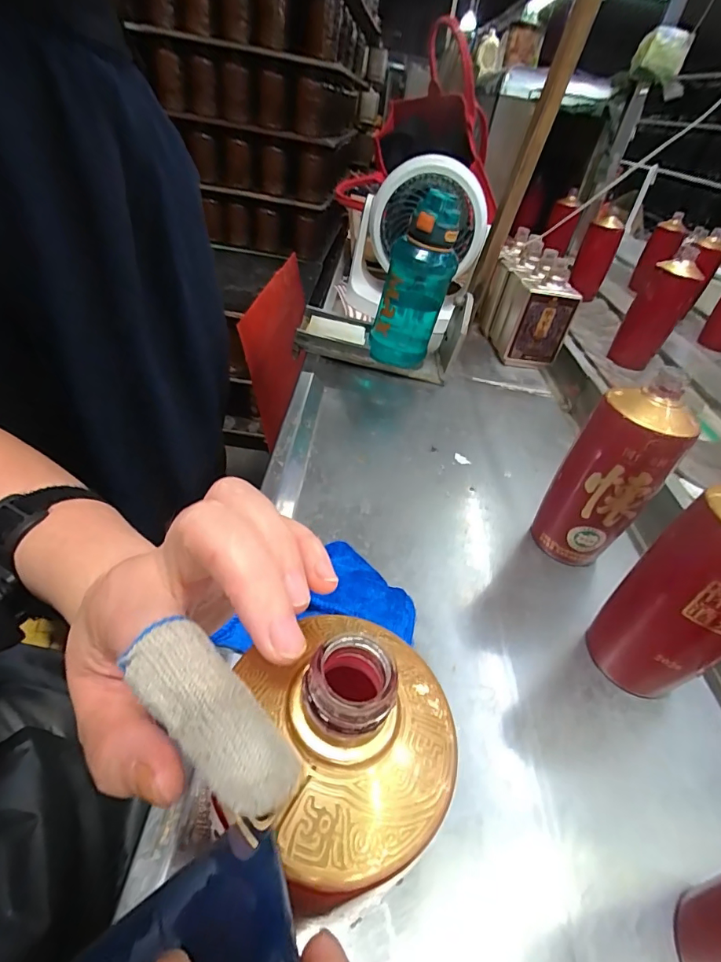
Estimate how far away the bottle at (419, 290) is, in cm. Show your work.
Edges: (442, 190), (396, 368)
Physical size ≈ 27.4 cm
Apparent size = √((442 - 396)² + (368 - 190)²) = 184 px
Focal length ≈ 450 px
Distance from the camera = focal length × physical size / apparent size = 450 × 27.4 / 184 = 67.0 cm
